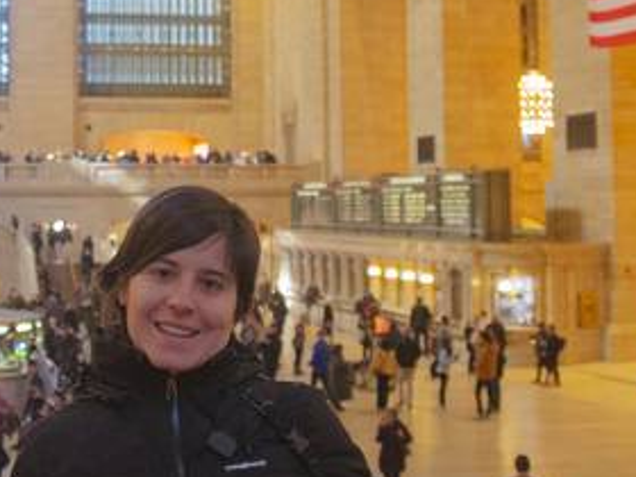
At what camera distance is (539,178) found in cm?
3615

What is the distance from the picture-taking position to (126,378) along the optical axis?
161 cm

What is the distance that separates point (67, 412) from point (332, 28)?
31631 mm

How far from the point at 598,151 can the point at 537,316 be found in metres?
3.11

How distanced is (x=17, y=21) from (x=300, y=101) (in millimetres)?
10639

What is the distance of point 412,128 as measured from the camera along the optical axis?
28271mm

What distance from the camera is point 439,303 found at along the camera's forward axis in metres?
21.8

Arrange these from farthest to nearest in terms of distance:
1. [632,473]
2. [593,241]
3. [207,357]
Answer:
[593,241] > [632,473] > [207,357]

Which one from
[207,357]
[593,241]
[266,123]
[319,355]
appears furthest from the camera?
[266,123]

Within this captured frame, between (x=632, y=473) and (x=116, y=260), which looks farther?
(x=632, y=473)

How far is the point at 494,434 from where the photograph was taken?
45.4 ft

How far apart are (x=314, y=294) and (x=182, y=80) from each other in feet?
58.4

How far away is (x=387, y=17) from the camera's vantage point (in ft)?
108

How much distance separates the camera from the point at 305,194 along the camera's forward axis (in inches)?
1186

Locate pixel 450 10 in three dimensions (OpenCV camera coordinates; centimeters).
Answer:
(294, -518, 2619)

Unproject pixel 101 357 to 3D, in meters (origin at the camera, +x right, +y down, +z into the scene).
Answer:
(-0.32, 0.18, 1.64)

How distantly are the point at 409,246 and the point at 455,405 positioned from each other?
7241 mm

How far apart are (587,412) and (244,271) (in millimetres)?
14387

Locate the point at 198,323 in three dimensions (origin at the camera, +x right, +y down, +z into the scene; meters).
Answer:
(-0.17, 0.12, 1.60)

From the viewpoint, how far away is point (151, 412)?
1586 millimetres

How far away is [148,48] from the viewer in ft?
133

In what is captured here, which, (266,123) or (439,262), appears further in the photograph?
(266,123)
